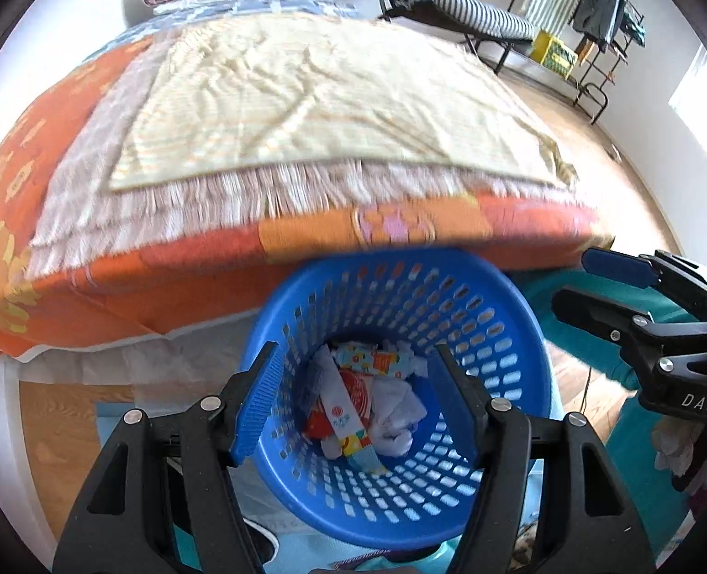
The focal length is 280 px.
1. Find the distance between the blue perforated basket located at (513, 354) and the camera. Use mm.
roughly 236 millimetres
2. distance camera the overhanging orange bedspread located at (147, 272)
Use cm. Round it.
roughly 13 centimetres
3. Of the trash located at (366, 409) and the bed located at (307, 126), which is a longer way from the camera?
the trash
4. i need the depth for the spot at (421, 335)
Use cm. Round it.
roughly 37 centimetres
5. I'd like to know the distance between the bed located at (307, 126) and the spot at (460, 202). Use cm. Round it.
roughly 13 centimetres
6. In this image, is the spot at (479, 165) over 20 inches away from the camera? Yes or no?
no
